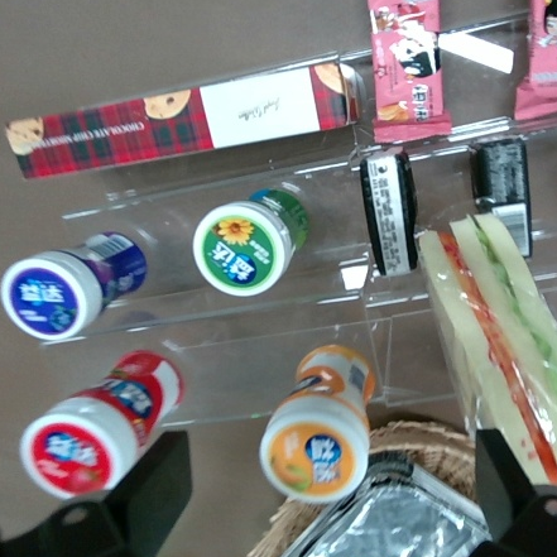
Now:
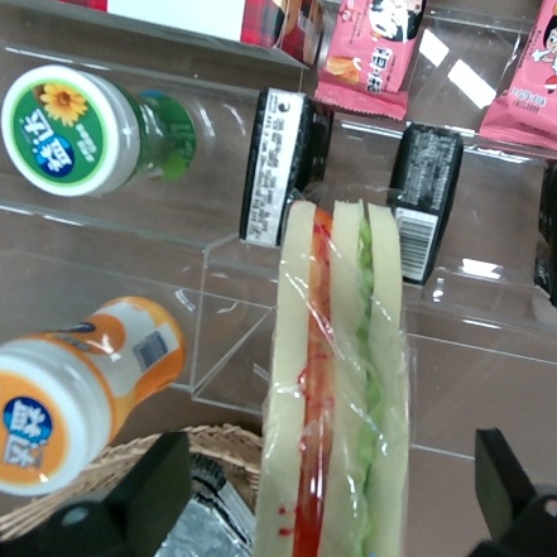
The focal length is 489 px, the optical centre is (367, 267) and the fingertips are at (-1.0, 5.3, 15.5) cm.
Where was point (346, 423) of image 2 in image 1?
[534, 373]
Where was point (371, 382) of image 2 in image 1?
[539, 340]
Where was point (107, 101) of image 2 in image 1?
[265, 217]
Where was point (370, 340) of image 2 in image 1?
[524, 312]
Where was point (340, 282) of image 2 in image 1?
[483, 279]
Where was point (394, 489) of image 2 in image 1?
out of view
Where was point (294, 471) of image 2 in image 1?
[518, 416]
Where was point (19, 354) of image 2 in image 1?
[299, 409]
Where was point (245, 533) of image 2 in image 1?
[444, 500]
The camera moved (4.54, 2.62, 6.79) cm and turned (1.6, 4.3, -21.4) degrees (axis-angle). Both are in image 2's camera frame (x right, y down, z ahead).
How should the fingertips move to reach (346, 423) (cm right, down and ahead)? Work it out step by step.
Same point in image 1: (534, 373)
Lens distortion: small
Without the rotation = (534, 373) rotated by (-1.6, -4.3, 21.4) degrees = (444, 431)
Disparity in x = 444 − 346 = 98 px
Pixels from centre = 444 − 367 = 77 px
Depth = (focal length × move right − pixels from centre × move ahead) ÷ disparity = (489 × 4.54 − 77 × 6.79) ÷ 98 = (2220.06 − 522.83) ÷ 98 = 1697.23 ÷ 98 = 17.3 cm
Right of the camera = (x − centre x) × depth ÷ focal length = (346 − 367) × 17.3 ÷ 489 = -0.7 cm
Down from the camera = (y − centre y) × depth ÷ focal length = (423 − 267) × 17.3 ÷ 489 = 5.5 cm
Offset = (right, down, depth) − fingertips = (-0.7, 5.5, 17.3) − (-1.0, 5.3, 15.5) = (0.3, 0.2, 1.8) cm
Would the fingertips close on that exact spot? no
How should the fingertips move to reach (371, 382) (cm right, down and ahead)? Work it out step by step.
Same point in image 1: (539, 340)
Lens distortion: small
Without the rotation = (539, 340) rotated by (-1.6, -4.3, 21.4) degrees = (460, 402)
Disparity in x = 460 − 371 = 89 px
Pixels from centre = 460 − 367 = 93 px
Depth = (focal length × move right − pixels from centre × move ahead) ÷ disparity = (489 × 4.54 − 93 × 6.79) ÷ 89 = (2220.06 − 631.47) ÷ 89 = 1588.59 ÷ 89 = 17.8 cm
Right of the camera = (x − centre x) × depth ÷ focal length = (371 − 367) × 17.8 ÷ 489 = 0.1 cm
Down from the camera = (y − centre y) × depth ÷ focal length = (382 − 267) × 17.8 ÷ 489 = 4.2 cm
Offset = (right, down, depth) − fingertips = (0.1, 4.2, 17.8) − (-1.0, 5.3, 15.5) = (1.1, -1.1, 2.3) cm
Would the fingertips close on that exact spot? no
